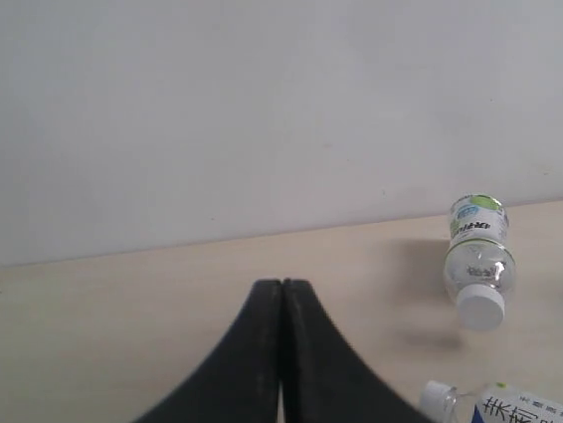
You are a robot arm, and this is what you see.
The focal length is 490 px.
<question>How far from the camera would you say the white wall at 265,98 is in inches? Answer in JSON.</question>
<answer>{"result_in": 25}</answer>
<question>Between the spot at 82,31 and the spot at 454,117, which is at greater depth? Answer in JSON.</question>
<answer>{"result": "spot at 454,117"}</answer>
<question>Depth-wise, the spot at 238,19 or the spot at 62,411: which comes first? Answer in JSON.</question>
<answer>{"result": "spot at 62,411"}</answer>
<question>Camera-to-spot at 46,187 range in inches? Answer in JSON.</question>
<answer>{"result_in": 26}</answer>
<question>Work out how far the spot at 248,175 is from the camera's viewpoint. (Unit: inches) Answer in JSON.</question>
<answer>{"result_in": 27}</answer>
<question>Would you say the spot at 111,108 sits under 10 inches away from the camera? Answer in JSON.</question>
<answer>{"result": false}</answer>
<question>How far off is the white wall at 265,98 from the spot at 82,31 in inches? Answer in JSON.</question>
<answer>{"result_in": 9}</answer>
